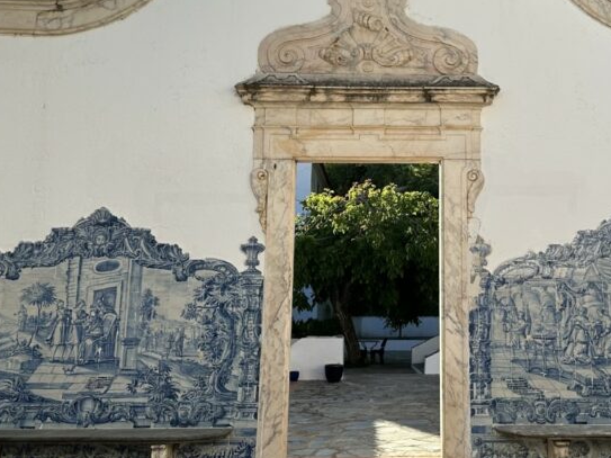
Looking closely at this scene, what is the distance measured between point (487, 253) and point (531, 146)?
81cm

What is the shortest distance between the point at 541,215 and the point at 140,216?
2714 millimetres

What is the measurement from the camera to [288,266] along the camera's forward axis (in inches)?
215

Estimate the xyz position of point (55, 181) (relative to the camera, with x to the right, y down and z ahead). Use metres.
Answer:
(-1.67, -0.33, 5.61)

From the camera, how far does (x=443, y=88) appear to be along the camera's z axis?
17.5 feet

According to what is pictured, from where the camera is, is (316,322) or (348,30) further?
(316,322)

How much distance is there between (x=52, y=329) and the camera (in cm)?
552

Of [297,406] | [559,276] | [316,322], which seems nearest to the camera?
[559,276]

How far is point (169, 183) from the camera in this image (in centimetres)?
554

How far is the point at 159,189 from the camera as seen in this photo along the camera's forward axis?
218 inches

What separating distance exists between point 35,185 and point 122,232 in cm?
68

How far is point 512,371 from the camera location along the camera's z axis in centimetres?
521

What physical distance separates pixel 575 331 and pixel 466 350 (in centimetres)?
75

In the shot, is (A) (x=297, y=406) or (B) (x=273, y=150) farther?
(A) (x=297, y=406)

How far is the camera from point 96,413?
5436 mm

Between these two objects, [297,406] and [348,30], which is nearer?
[348,30]

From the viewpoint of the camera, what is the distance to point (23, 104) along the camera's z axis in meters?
5.72

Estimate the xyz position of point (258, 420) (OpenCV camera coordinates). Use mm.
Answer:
(-288, 1220, 5332)

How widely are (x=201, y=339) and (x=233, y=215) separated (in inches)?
32.8

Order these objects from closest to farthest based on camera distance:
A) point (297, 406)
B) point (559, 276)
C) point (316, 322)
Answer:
point (559, 276), point (297, 406), point (316, 322)

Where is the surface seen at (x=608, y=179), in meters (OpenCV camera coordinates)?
(2.09, -0.33, 5.30)

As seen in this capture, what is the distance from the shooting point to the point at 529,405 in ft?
17.0

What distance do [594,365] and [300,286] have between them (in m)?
9.76
